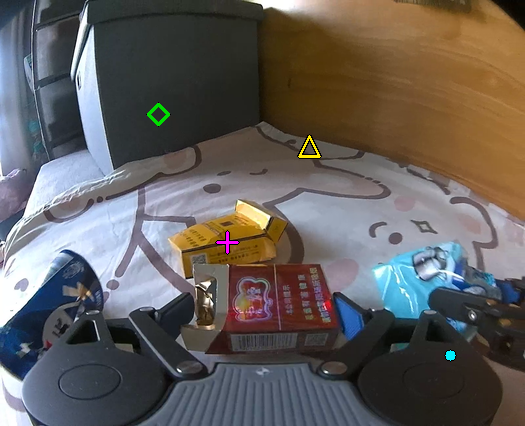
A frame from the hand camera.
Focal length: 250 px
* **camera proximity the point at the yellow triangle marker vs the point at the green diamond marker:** the point at the green diamond marker
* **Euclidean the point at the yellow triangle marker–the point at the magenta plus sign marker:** 34.2 centimeters
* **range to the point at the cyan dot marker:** 5.3 centimeters
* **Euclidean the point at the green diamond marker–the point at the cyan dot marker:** 46.5 centimeters
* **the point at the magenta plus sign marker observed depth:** 18.9 centimeters
